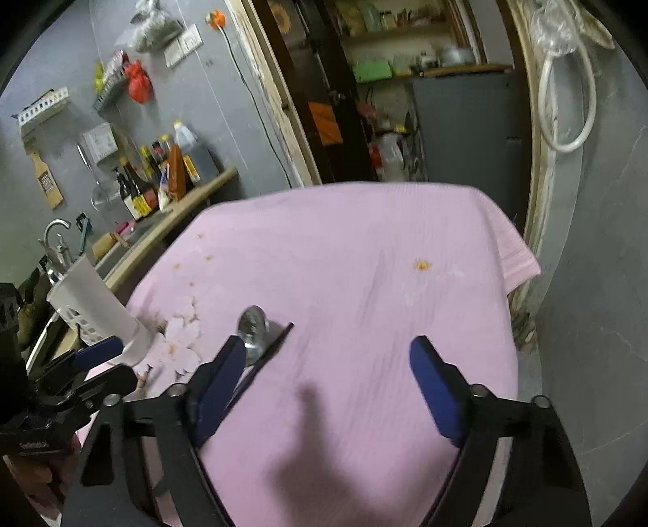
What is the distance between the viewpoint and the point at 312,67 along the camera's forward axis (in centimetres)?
102.8

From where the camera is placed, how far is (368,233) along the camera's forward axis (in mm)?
249

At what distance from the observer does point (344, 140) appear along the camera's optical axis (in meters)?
1.287

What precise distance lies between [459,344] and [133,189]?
41.09 inches

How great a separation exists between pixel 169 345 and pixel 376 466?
229mm

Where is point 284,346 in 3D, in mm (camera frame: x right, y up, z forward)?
(-31, -55, 181)

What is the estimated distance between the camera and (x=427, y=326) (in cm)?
15.7

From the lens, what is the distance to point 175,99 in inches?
23.09

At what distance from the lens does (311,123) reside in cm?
69.0

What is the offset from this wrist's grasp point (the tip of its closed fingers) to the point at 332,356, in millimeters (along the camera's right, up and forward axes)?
(3, -20, 35)

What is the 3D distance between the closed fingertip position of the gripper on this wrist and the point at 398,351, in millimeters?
52

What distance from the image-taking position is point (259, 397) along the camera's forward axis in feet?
0.507

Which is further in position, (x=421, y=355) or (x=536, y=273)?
(x=536, y=273)

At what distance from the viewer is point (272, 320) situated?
0.669ft

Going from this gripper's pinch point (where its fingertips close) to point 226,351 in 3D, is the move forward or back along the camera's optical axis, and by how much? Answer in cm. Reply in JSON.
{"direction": "back", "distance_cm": 3.6}

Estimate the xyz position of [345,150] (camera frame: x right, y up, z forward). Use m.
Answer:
(0.112, 0.715, 1.321)

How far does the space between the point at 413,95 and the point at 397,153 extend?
66.3cm

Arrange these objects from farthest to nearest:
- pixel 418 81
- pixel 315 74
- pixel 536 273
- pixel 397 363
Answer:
pixel 315 74, pixel 418 81, pixel 536 273, pixel 397 363

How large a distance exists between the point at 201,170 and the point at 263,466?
0.814 m

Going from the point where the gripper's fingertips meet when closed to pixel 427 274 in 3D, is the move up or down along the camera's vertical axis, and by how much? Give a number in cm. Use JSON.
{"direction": "up", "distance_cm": 3.6}

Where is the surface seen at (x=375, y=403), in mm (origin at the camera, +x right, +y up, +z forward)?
(29, -76, 130)

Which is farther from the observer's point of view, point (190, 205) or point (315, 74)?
point (315, 74)

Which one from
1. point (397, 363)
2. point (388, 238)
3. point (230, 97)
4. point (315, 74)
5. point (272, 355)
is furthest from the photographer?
point (315, 74)

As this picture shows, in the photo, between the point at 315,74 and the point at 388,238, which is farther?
the point at 315,74

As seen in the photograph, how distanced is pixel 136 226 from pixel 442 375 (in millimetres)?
1082

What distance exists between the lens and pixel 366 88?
1427 mm

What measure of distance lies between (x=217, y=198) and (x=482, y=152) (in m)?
1.037
